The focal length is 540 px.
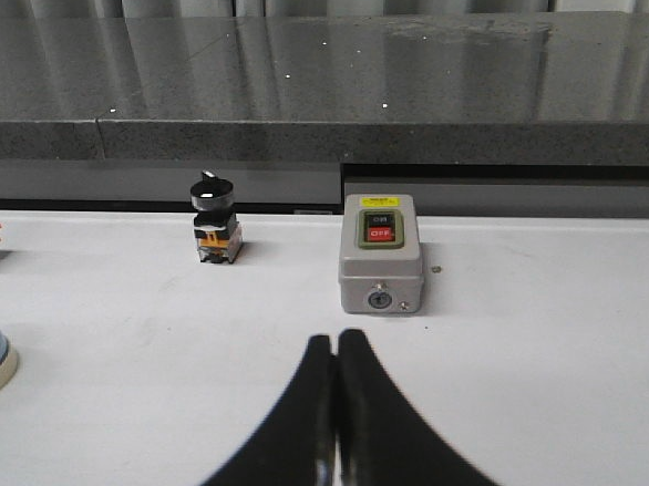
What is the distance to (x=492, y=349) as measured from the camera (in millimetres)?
353

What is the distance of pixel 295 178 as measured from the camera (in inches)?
20.26

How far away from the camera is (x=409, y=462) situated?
0.227 ft

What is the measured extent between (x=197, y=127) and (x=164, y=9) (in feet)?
2.377

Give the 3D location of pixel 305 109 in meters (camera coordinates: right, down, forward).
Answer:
(-0.018, -0.127, 0.510)

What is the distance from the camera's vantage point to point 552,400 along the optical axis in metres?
0.313

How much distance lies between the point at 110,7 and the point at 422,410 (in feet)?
3.471

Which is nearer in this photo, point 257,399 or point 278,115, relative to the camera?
point 257,399

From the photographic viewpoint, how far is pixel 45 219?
0.549m

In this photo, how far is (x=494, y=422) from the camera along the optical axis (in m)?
0.303

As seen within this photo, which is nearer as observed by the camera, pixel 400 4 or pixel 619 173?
pixel 619 173

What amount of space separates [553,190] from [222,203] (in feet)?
0.962

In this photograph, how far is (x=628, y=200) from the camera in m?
0.481

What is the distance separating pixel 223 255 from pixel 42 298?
0.139 metres

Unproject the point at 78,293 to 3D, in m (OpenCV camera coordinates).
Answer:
(-0.193, 0.040, 0.435)

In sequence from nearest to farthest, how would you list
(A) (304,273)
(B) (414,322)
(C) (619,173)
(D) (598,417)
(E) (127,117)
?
(D) (598,417)
(B) (414,322)
(A) (304,273)
(C) (619,173)
(E) (127,117)

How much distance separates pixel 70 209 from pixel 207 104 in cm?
18.0

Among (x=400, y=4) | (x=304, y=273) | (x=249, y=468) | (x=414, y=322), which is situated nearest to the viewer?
(x=249, y=468)

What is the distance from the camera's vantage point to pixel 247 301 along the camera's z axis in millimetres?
413

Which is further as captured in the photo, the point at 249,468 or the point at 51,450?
the point at 51,450

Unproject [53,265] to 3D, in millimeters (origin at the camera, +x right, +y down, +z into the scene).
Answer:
(-230, 19, 472)

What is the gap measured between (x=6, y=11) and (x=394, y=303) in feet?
3.729

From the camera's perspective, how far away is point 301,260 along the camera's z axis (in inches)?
18.03
